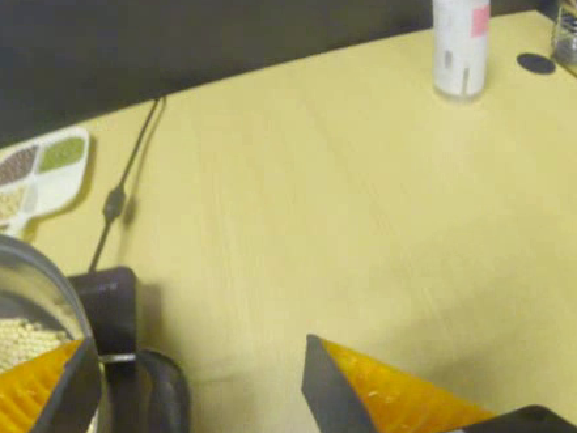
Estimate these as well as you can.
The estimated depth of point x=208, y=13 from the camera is 46 cm.
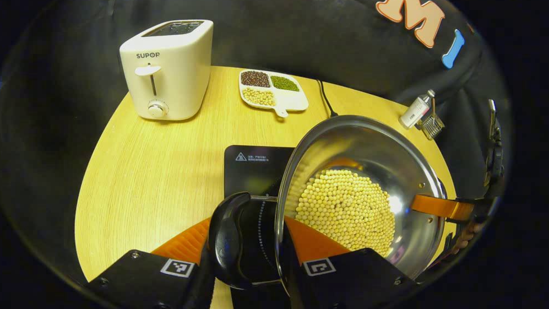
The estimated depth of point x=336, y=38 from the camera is 37 cm.
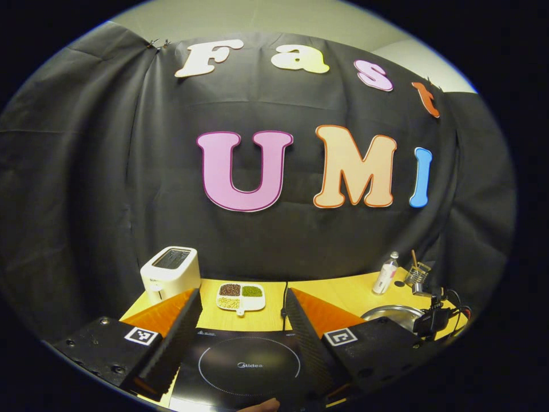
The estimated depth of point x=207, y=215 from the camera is 59 cm.
